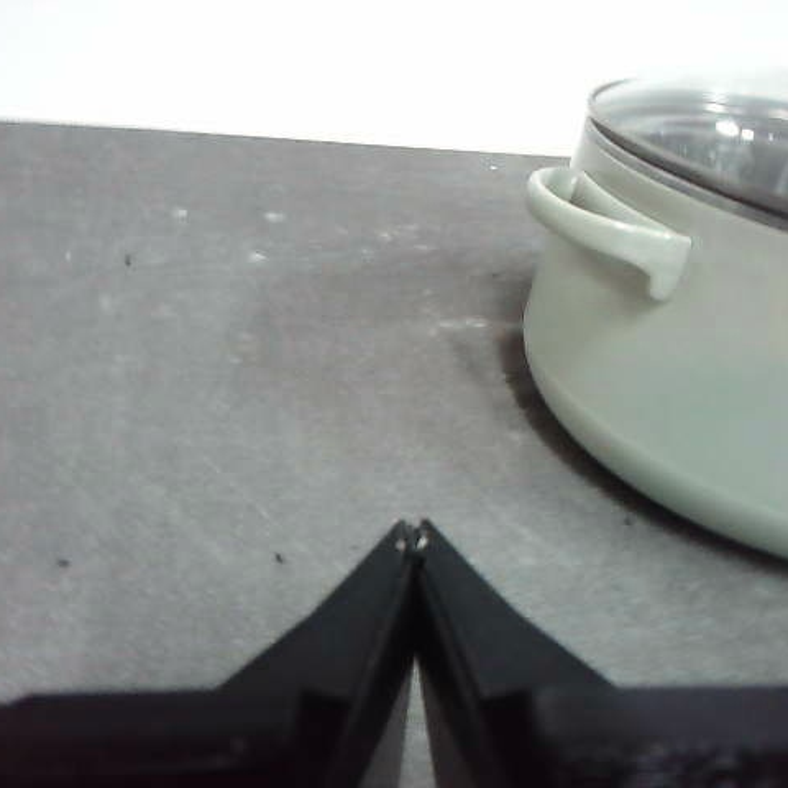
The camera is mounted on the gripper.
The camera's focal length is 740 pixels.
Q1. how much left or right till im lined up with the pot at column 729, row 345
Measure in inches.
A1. 4.2 inches right.

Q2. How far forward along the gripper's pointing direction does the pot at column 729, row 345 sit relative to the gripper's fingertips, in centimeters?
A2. About 12.9 centimeters.

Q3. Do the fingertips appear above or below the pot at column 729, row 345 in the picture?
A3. Below.

